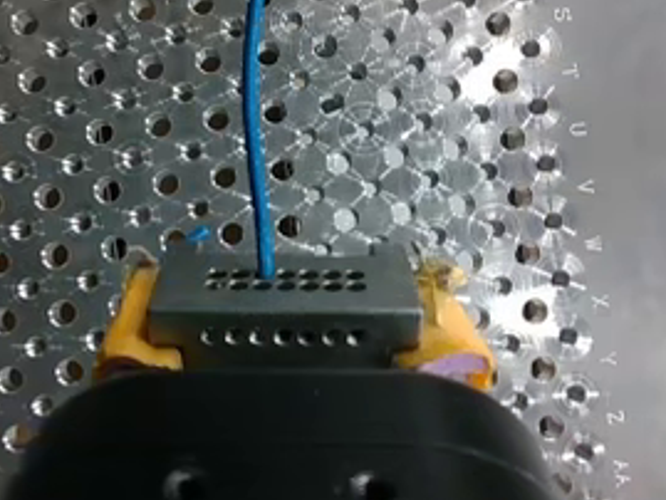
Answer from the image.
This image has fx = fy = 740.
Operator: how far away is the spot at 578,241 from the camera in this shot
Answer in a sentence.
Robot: Looking through the camera, the spot at 578,241 is about 27 centimetres away.
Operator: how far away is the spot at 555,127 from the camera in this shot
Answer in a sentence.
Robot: Looking through the camera, the spot at 555,127 is about 27 centimetres away.
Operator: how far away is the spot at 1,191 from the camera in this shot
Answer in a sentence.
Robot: Looking through the camera, the spot at 1,191 is about 25 centimetres away.
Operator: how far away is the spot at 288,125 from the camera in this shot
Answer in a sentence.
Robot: Looking through the camera, the spot at 288,125 is about 26 centimetres away.
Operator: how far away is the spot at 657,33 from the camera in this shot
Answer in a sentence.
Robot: Looking through the camera, the spot at 657,33 is about 28 centimetres away.
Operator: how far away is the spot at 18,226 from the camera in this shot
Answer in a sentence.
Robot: Looking through the camera, the spot at 18,226 is about 25 centimetres away.
